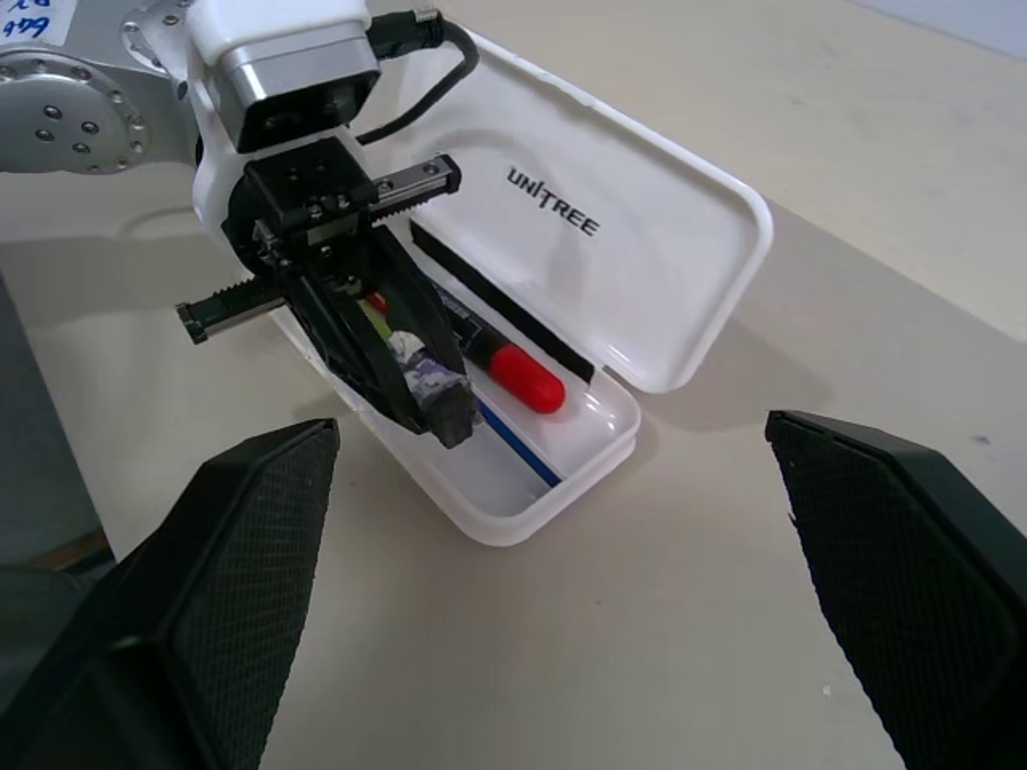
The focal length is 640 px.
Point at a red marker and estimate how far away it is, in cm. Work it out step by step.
Location: (487, 348)
Endpoints: (480, 367), (504, 337)
Size in pixels = sqrt((504 - 480)**2 + (367 - 337)**2) = 38 px
Real size ~ 1.6 cm
Distance from the camera = focal length * real size / size in pixels = 640 * 1.6 / 38 = 26.9 cm
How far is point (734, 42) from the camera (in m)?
0.493
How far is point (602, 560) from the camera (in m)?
0.218
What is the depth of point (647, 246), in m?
0.237
